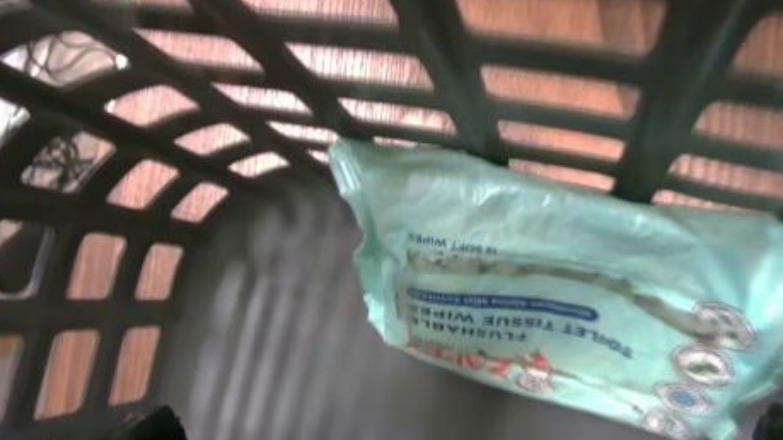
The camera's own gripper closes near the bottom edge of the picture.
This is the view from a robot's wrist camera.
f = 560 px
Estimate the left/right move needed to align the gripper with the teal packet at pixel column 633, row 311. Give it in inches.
1.6 right
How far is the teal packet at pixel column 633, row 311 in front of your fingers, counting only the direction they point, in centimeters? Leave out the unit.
4.2
